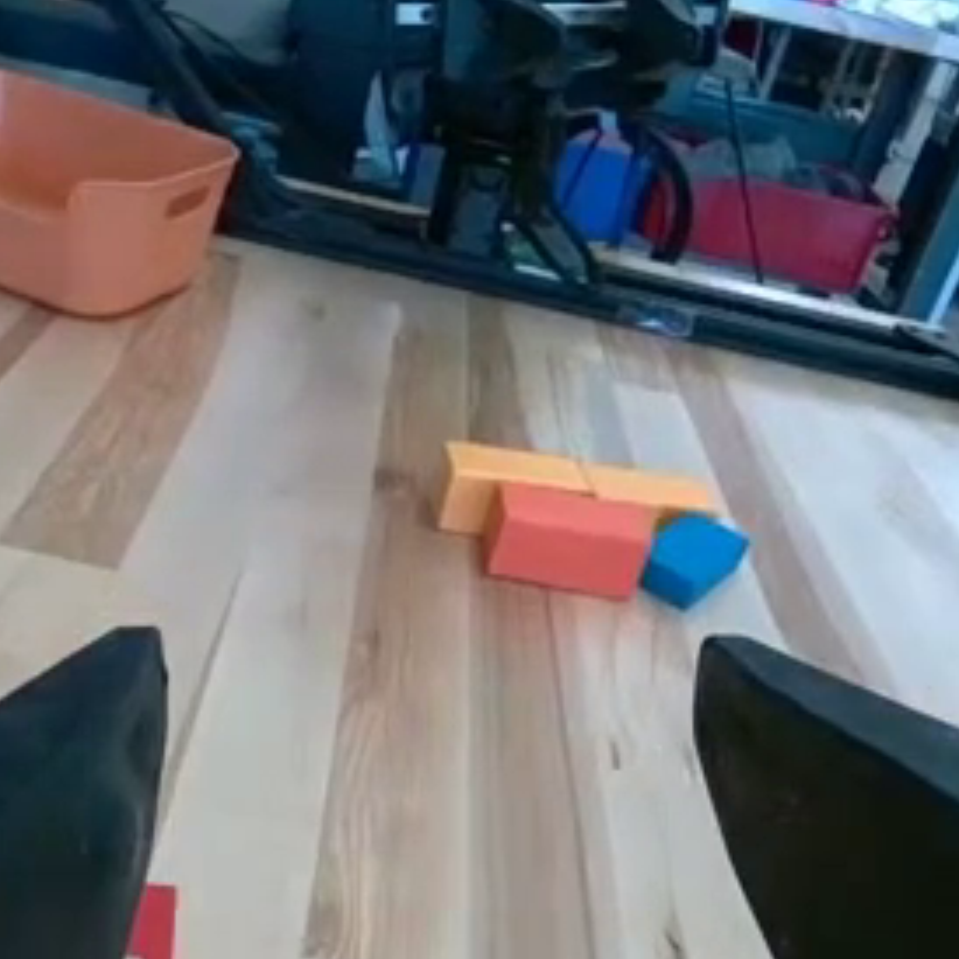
width of the red block seen at (568,540)?
A. 129 millimeters B. 69 millimeters C. 37 millimeters
-> C.
How much does the red block seen at (568,540) measure along its longest side?
A. 141 millimeters B. 65 millimeters
-> B.
What's the z-distance of the blue block seen at (701,547) from the camera?
A. 214 millimeters B. 321 millimeters C. 142 millimeters D. 484 millimeters
-> D.
Distance from the blue block seen at (701,547) to the red block seen at (568,540)?
A. 45 millimeters B. 28 millimeters C. 71 millimeters
-> C.
